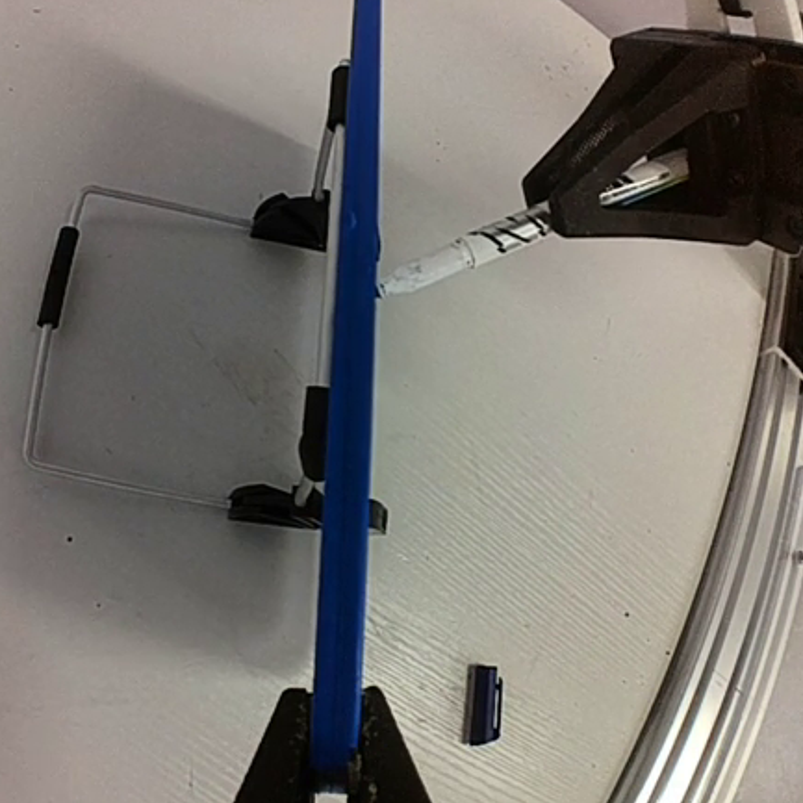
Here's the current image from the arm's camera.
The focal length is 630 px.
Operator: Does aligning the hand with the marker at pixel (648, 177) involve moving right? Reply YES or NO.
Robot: YES
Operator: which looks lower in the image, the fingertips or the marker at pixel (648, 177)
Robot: the fingertips
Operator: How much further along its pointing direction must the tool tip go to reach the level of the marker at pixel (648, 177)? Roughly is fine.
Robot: approx. 13 centimeters
